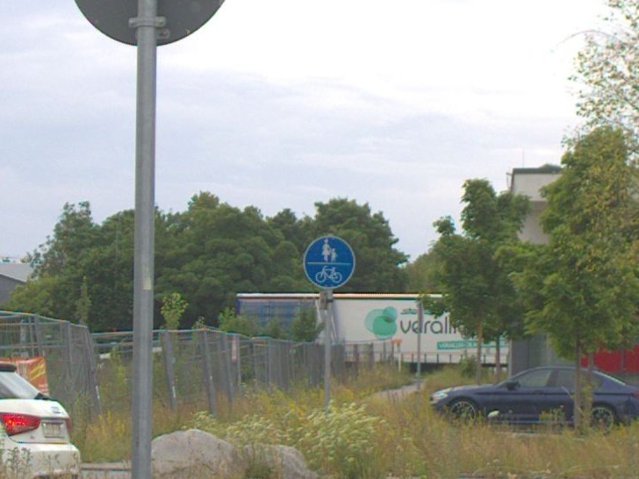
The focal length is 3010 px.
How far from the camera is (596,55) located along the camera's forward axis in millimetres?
36192

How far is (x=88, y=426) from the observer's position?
83.3 feet

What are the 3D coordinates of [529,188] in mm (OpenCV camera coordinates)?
(4829, -1177, 69552)

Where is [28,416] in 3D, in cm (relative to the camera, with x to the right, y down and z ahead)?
(-247, 149, 2541)

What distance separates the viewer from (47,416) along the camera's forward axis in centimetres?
2537

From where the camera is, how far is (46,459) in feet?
74.2

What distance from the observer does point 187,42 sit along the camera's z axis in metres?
9.25

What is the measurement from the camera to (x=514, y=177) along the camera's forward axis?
69.3 metres

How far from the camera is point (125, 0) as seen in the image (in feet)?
30.5

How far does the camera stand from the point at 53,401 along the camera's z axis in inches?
1002

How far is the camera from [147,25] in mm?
9292
